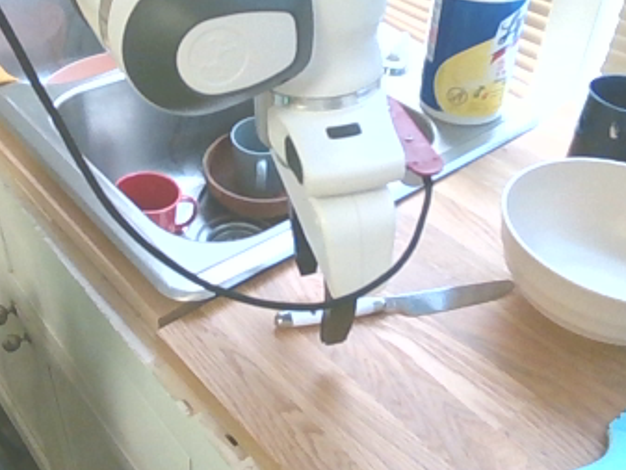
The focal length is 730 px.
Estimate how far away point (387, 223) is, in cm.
45.1
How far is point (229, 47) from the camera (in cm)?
39.3
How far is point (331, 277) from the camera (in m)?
0.46
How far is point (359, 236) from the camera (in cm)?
45.1
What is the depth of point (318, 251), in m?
0.50
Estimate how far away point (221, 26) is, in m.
0.39
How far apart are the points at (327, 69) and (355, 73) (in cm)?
1.9
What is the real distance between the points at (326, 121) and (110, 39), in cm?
14.0
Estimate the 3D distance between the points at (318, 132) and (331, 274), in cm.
8.9
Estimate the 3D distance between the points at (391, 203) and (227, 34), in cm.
14.8
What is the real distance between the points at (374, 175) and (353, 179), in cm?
1.3
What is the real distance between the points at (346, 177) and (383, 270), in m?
0.07
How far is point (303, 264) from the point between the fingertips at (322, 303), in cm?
4.2
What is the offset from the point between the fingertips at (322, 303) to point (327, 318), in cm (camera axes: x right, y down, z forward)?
-0.4, 0.0, -6.5
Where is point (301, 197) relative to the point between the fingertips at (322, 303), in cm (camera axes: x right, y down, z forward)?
-2.5, -9.0, -8.1
